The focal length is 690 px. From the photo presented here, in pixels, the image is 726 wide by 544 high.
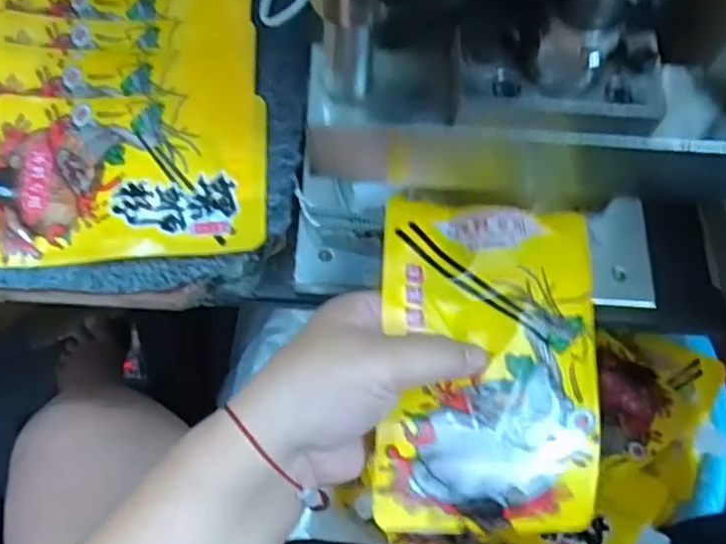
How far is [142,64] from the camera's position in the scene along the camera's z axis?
0.462 meters

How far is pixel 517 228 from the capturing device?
375 mm

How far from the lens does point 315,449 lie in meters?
0.321

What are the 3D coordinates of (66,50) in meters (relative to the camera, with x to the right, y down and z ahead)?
(-0.202, -0.151, 0.463)

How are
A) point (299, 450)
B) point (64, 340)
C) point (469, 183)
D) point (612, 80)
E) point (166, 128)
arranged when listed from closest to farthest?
point (612, 80), point (299, 450), point (469, 183), point (166, 128), point (64, 340)

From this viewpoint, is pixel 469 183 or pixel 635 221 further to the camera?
pixel 635 221

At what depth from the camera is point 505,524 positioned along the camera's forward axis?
35.3 centimetres

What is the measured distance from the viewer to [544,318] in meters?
0.366

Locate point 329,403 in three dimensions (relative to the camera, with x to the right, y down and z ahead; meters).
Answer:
(-0.015, 0.059, 0.311)

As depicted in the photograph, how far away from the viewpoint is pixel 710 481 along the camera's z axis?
529 millimetres

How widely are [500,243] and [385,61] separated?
0.122 metres

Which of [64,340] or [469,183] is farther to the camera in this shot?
[64,340]

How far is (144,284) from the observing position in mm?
409

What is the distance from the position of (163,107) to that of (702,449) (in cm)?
46.4

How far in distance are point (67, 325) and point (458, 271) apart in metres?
0.758

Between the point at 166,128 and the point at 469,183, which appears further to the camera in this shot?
the point at 166,128

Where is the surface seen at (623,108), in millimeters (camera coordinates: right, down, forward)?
(103, -65, 279)

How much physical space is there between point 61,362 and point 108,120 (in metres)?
0.620

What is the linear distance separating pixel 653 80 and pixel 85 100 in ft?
1.134

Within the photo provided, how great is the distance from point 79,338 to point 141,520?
2.395 feet

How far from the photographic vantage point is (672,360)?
1.880 ft

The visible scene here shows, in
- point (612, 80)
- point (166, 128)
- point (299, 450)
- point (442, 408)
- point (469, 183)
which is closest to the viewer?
point (612, 80)

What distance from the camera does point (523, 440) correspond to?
351mm
